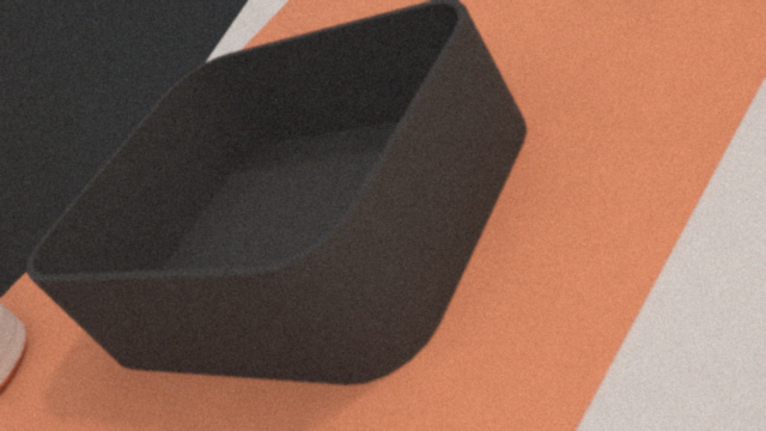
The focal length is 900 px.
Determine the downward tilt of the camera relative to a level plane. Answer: 32 degrees.
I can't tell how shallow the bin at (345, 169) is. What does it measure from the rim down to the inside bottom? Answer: 0.047 m.
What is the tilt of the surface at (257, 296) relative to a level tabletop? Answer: 90 degrees.
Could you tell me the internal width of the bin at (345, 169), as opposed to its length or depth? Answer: 0.121 m.
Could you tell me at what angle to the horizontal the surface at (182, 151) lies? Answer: 90 degrees.
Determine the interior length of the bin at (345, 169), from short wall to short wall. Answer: 0.146 m.
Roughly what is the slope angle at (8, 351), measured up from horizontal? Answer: 90 degrees.
